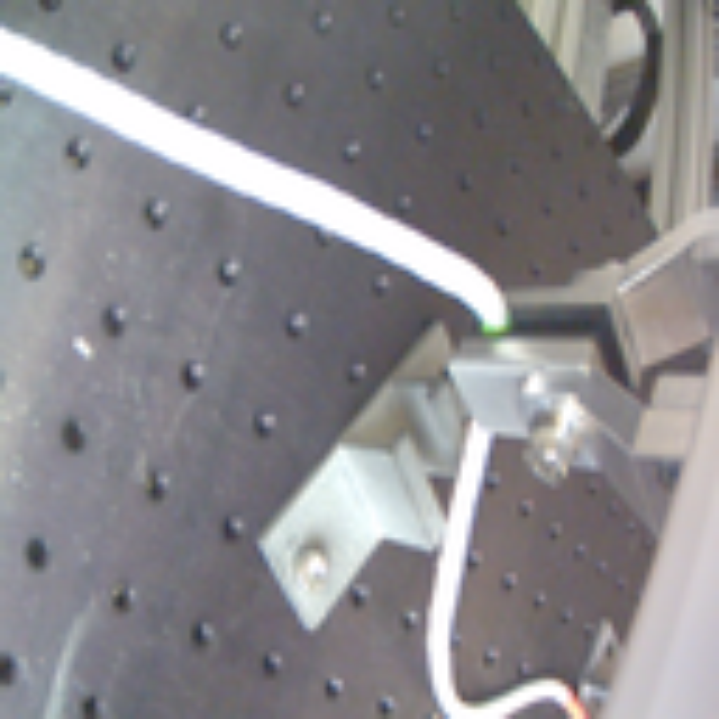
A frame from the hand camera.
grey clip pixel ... (373, 513)
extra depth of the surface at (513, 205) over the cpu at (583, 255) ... Cpu not visible
